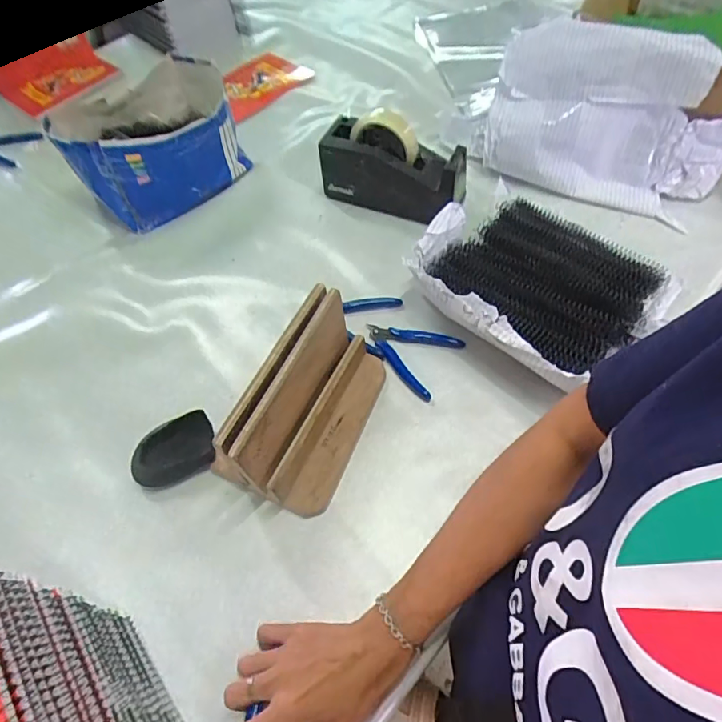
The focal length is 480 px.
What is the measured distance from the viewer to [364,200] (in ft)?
2.244

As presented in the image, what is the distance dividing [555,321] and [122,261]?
56.0cm

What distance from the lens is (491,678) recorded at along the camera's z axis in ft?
1.106

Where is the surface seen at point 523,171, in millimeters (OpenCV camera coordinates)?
(233, -272, 684)

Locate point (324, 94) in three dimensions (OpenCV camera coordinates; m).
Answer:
(-0.065, -0.472, 0.845)

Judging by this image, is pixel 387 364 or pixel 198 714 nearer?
pixel 198 714

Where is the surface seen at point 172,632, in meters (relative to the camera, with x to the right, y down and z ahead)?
(-0.174, 0.251, 0.440)

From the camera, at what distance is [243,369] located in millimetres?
576

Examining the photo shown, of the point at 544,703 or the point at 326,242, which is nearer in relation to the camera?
the point at 544,703

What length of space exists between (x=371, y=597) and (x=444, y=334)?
0.981 ft

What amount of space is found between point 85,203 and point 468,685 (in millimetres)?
781

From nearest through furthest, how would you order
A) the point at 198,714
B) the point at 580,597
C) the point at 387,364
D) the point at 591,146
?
the point at 580,597 < the point at 198,714 < the point at 387,364 < the point at 591,146

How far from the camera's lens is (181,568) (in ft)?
1.526

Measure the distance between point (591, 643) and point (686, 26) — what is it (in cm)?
88.5

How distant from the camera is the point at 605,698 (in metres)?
0.220

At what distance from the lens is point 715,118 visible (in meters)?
0.591

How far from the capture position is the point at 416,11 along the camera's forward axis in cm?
100.1

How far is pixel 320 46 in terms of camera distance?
96.3cm

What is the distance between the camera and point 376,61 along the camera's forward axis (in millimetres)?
890

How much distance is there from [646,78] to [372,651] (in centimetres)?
70.4

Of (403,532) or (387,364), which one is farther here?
(387,364)

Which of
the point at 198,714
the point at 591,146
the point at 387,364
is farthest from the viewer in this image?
the point at 591,146

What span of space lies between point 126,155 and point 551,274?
546mm
